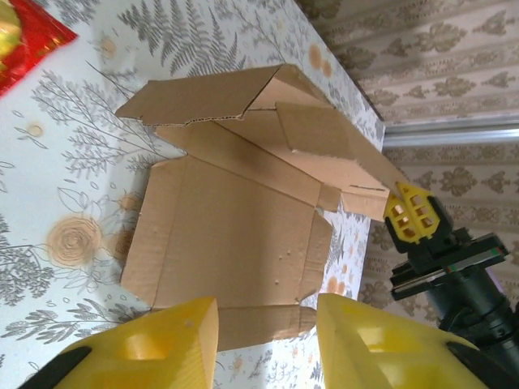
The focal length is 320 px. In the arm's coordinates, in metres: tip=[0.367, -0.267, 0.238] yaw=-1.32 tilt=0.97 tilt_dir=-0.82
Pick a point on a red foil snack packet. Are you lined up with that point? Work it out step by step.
Red foil snack packet: at (31, 34)
Going straight down, the gripper lands at: (31, 237)
Error right in the picture ≈ 0.001 m
Error up in the picture ≈ 0.139 m
Picture right, in the arm's axes = (cos(yaw), sin(yaw)) = (cos(-1.32), sin(-1.32)) = (0.248, -0.969)
Picture up, in the arm's axes = (-sin(yaw), cos(yaw)) = (0.969, 0.248)
Move = error right · picture right + error up · picture up = 0.001 · (0.248, -0.969) + 0.139 · (0.969, 0.248) = (0.135, 0.034) m
Goal = tip + move = (0.367, -0.267) + (0.135, 0.034) = (0.502, -0.233) m
Length of the move = √(0.135² + 0.034²) = 0.139 m
Lined up (within 0.02 m)? 0.139 ≥ 0.02, so no
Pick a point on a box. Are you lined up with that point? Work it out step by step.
Box: at (231, 230)
Going straight down, the gripper lands at: (31, 237)
Error right in the picture ≈ 0.199 m
Error up in the picture ≈ -0.021 m (measured in the arm's xy plane; from this camera angle, the point appears above the landing spot)
Picture right, in the arm's axes = (cos(yaw), sin(yaw)) = (cos(-1.32), sin(-1.32)) = (0.248, -0.969)
Picture up, in the arm's axes = (-sin(yaw), cos(yaw)) = (0.969, 0.248)
Move = error right · picture right + error up · picture up = 0.199 · (0.248, -0.969) + (-0.021) · (0.969, 0.248) = (0.029, -0.198) m
Goal = tip + move = (0.367, -0.267) + (0.029, -0.198) = (0.396, -0.465) m
Length of the move = √(0.029² + (-0.198)²) = 0.200 m
Lined up (within 0.02 m)? 0.200 ≥ 0.02, so no
